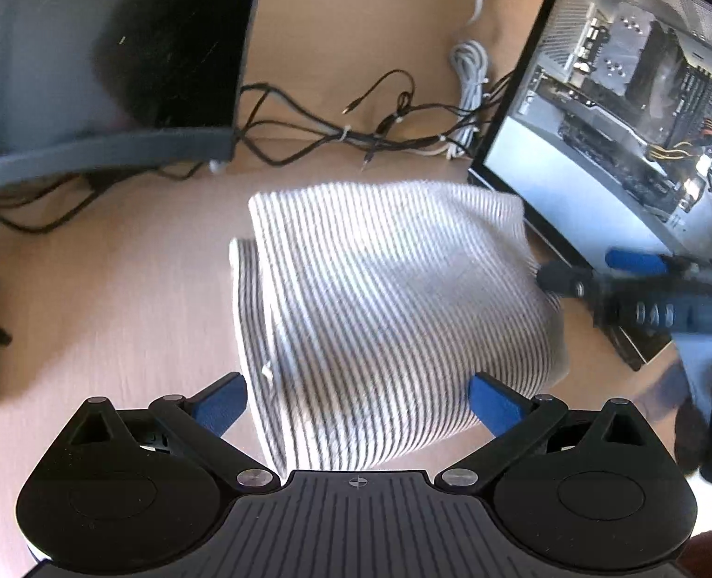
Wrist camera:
Input: Figure out whether the spot at pixel (111, 373) or the spot at pixel (566, 243) is nearer the camera.
Output: Looks like the spot at pixel (111, 373).
Input: Which is further into the scene, the spot at pixel (612, 334) or the spot at pixel (402, 370)?
Output: The spot at pixel (612, 334) sits farther back.
Input: how far away is the spot at pixel (108, 142) from the camera in this shot
Give it in cm.
Output: 12.8cm from the camera.
Input: Next, the distance between the spot at pixel (372, 83) and the spot at pixel (372, 499). Give it in cm.
Output: The distance is about 43.8cm.
